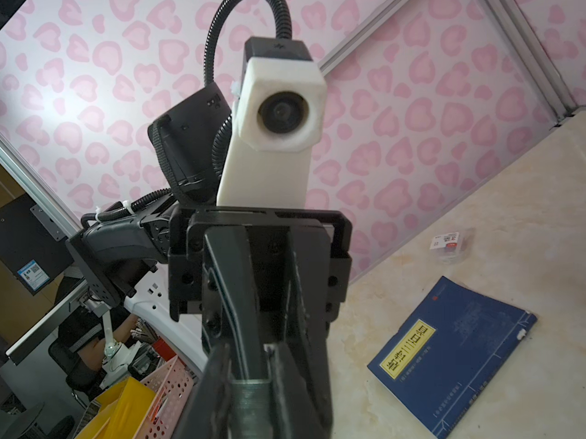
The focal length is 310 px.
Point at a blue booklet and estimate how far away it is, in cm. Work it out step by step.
Pixel: (439, 361)
Endpoints: (404, 404), (488, 297)
Size in the image = √((488 - 404)² + (404 - 297)²) = 136 px
Real size ≈ 18.1 cm
Distance from the camera = focal length · real size / size in the image = 310 · 18.1 / 136 = 41.3 cm
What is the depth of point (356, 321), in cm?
59.5
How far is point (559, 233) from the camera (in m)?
0.44
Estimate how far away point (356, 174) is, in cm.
74.1
